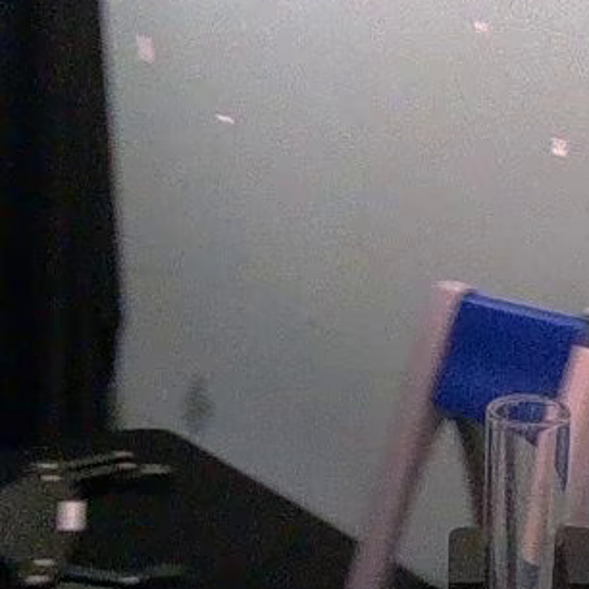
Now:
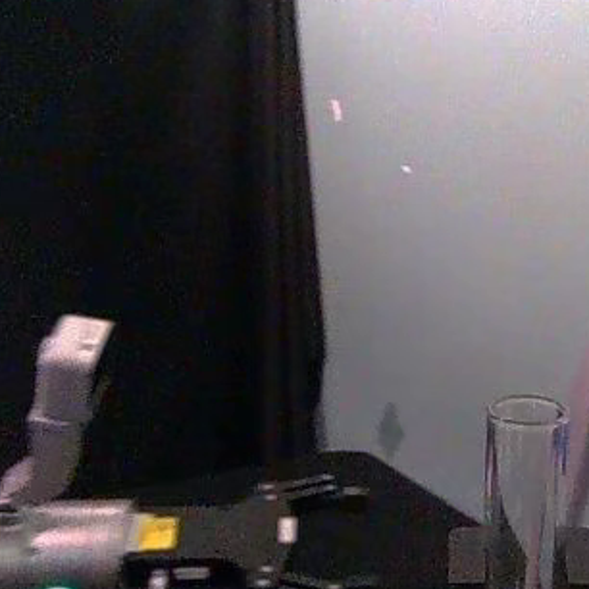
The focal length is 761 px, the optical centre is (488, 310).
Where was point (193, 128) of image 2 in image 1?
out of view
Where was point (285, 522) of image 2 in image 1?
[68, 507]
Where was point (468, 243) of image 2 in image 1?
[292, 203]
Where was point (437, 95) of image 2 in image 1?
[262, 38]
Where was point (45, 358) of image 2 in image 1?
out of view
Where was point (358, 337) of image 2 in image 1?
[161, 304]
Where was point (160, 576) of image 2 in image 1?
out of view
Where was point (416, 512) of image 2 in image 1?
[225, 495]
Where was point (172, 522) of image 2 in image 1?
out of view
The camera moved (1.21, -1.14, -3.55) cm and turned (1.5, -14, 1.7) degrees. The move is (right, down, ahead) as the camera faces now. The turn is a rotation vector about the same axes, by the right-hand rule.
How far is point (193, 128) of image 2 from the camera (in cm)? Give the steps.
In image 1: out of view, so can't triangulate
Depth ≈ 101.2 cm
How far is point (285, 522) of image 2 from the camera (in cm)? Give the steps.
In image 1: (68, 507)
Lens distortion: small
Corrected for the turn = (68, 507) rotated by (-1.5, 14, -1.7) degrees = (289, 518)
Disparity in x = 289 - 285 = 4 px, too small to triangulate
Depth ≈ 48.7 cm
